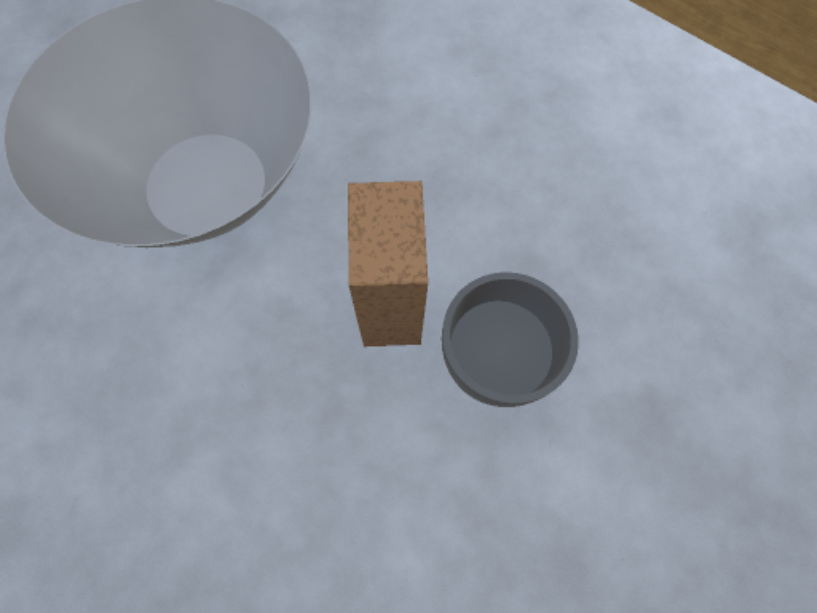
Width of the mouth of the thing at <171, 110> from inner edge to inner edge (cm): 18.4 centimeters
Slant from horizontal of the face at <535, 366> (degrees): 0°
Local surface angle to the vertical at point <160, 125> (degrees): 33°
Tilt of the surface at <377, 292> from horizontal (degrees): 90°
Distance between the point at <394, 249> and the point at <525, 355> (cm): 14.7 centimeters
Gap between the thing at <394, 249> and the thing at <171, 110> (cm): 4.4 centimeters
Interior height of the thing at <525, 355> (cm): 3.4 centimeters
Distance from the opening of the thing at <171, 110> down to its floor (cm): 8.4 centimeters
